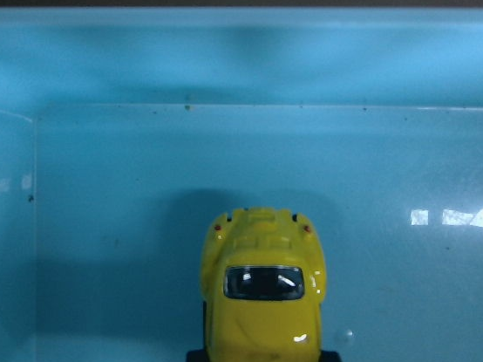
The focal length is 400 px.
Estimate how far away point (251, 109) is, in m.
0.19
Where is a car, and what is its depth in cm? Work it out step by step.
Location: (263, 269)
Endpoints: (200, 286), (325, 286)
Apparent size = 325 − 200 = 125 px
True size ≈ 4.2 cm
Distance = focal length × true size ÷ apparent size = 400 × 4.2 ÷ 125 = 13.4 cm
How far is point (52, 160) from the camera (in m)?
0.20
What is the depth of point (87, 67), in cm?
13.6
